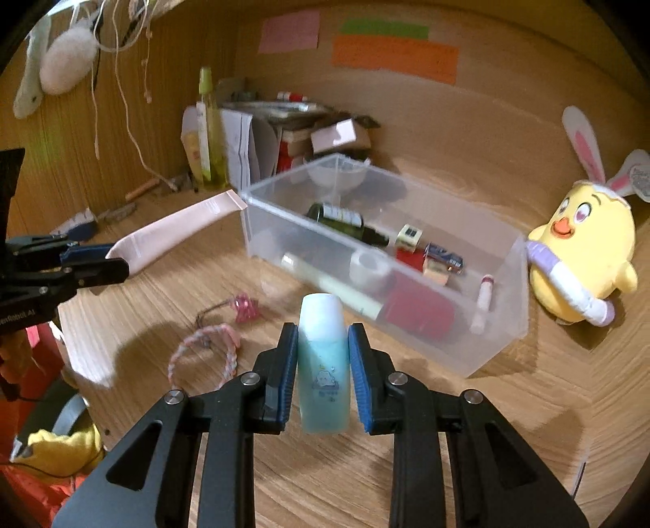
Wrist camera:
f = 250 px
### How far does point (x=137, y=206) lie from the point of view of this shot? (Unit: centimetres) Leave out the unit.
36.2

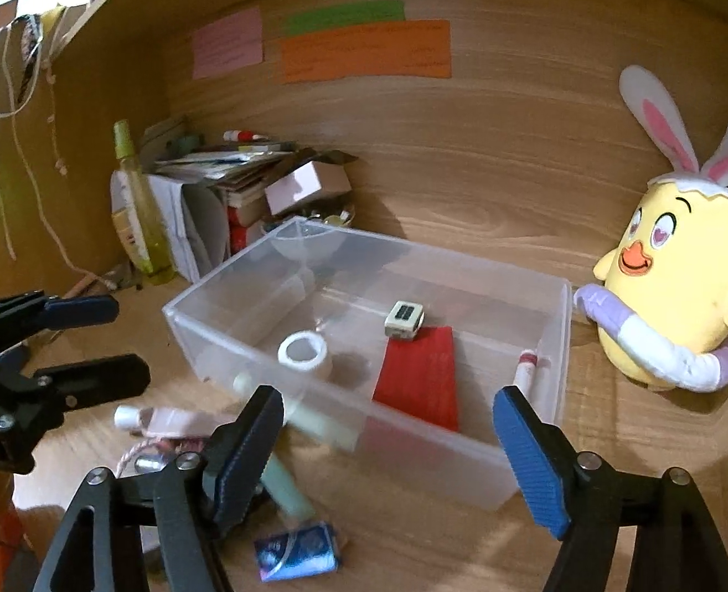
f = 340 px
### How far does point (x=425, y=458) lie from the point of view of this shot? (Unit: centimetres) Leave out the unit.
15.7

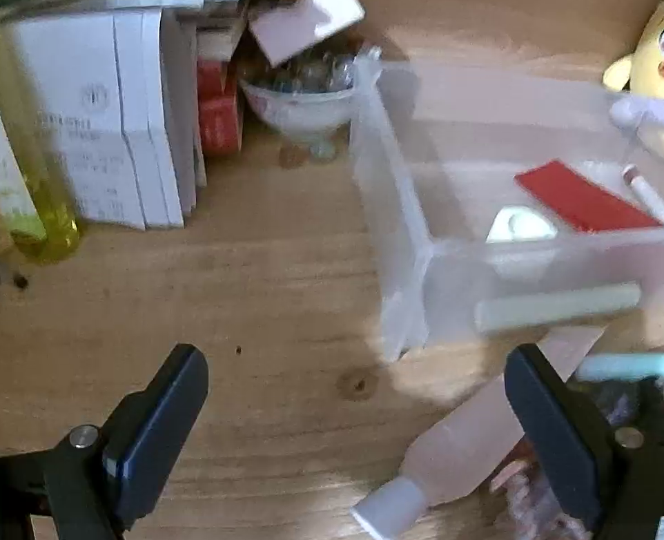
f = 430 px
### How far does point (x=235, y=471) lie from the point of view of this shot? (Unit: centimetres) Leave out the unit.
16.1

